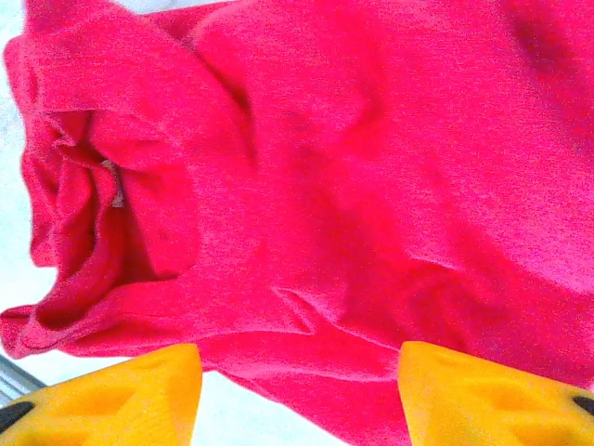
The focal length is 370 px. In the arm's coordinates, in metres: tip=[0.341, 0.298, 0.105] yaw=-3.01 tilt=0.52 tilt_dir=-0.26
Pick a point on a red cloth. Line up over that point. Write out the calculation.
Red cloth: pixel (320, 222)
Where the gripper would land: (365, 281)
Offset right in the image ≈ -0.018 m
Offset up in the image ≈ 0.023 m
Image right, in the arm's axes = (cos(yaw), sin(yaw)) = (cos(-3.01), sin(-3.01)) = (-0.991, -0.131)
Image up, in the arm's axes = (-sin(yaw), cos(yaw)) = (0.131, -0.991)
Move = offset right × image right + offset up × image up = -0.018 × (-0.991, -0.131) + 0.023 × (0.131, -0.991) = (0.021, -0.020) m
Target = tip + move = (0.341, 0.298) + (0.021, -0.020) = (0.362, 0.278) m
Length of the move = √(0.021² + (-0.020)²) = 0.029 m
Lined up before moving (within 0.02 m)? 0.029 ≥ 0.02, so no
